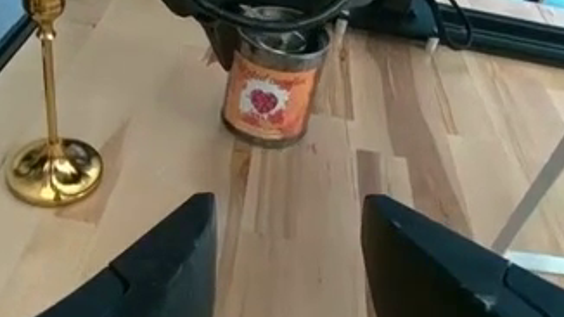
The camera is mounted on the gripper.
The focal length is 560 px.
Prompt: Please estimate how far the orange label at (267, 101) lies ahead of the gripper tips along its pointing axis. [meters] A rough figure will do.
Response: 0.32 meters

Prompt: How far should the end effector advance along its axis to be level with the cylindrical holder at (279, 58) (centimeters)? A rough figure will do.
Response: 31 centimeters

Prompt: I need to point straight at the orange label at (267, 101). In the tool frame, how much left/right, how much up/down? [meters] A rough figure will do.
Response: 0.01 meters to the right and 0.09 meters down

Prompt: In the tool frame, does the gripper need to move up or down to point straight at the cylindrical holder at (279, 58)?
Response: down

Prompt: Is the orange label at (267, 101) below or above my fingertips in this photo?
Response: above

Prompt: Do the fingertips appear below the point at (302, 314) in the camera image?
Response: no

